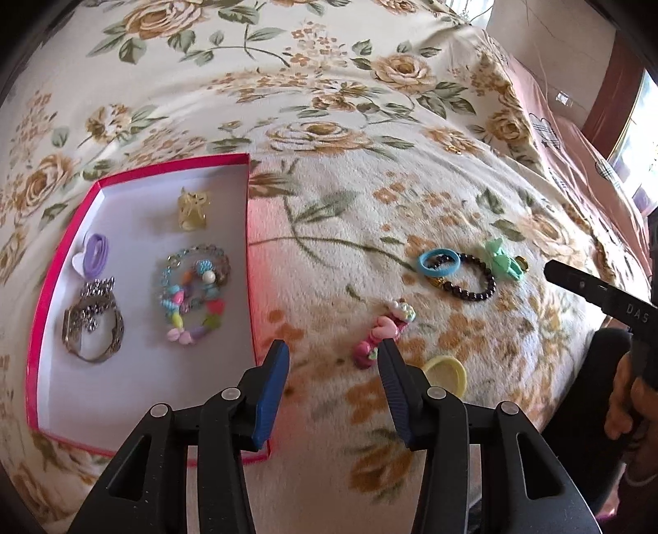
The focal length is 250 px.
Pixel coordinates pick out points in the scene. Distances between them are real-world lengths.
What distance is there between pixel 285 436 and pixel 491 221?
0.328 meters

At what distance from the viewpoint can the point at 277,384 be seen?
0.091m

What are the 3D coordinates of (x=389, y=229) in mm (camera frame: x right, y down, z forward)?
(57, -51, 252)

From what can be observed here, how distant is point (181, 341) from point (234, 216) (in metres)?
0.131

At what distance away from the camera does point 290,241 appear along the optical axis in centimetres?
23.1

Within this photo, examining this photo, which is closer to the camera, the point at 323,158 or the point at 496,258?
the point at 496,258

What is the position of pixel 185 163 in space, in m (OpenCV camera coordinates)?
(-0.181, -0.142, 0.252)

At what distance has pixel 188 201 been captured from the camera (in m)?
0.209

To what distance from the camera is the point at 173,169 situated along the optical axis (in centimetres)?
25.0

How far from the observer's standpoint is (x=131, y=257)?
0.637 ft

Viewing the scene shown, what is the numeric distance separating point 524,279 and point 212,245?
0.329m

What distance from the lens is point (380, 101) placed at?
0.474 metres

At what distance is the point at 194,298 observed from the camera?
184 millimetres

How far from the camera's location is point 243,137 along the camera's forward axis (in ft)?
1.059

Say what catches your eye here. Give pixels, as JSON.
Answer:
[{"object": "pink charm", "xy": [383, 333]}, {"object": "tray", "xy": [58, 263]}]

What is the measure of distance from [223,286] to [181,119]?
40.1 centimetres

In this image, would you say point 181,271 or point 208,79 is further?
point 208,79

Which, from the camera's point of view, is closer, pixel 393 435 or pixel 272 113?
pixel 393 435
